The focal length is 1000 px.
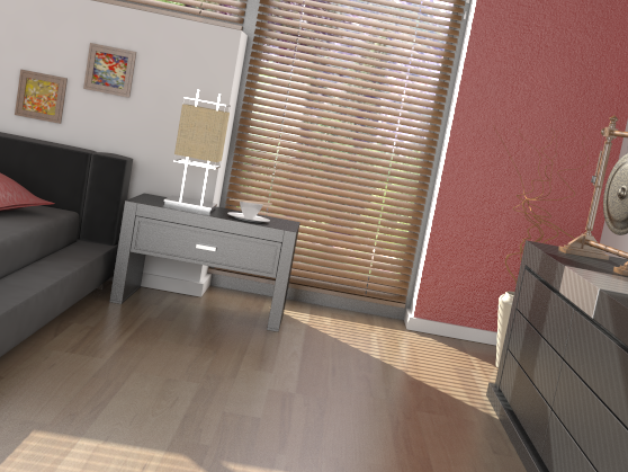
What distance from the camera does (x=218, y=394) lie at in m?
3.14

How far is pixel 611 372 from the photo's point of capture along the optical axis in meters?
2.35

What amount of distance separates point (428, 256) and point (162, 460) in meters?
2.37

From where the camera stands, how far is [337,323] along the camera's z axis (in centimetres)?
453

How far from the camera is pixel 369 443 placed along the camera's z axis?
9.57 feet

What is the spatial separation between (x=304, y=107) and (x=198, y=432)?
7.78 ft

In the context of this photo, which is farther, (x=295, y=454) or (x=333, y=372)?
(x=333, y=372)

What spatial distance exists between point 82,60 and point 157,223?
0.89 m

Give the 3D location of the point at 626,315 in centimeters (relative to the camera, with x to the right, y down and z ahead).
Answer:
(74, 19, 232)

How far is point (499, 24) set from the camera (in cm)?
451

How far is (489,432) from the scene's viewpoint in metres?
3.24

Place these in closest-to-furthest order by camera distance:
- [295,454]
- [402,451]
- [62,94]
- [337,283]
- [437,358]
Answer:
1. [295,454]
2. [402,451]
3. [437,358]
4. [62,94]
5. [337,283]

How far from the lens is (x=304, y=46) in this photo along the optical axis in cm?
474

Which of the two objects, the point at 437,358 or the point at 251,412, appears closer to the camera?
the point at 251,412

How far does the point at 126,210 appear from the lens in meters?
4.11

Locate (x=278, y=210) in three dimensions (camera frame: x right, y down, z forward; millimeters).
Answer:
(-167, -123, 4824)

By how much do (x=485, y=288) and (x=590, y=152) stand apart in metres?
0.80

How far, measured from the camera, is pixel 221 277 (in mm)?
4897

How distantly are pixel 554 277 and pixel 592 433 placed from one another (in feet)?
2.53

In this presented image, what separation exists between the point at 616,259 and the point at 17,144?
252 cm

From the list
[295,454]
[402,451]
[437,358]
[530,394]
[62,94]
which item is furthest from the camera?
[62,94]

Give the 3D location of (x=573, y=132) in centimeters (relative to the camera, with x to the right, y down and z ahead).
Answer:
(120, -48, 456)
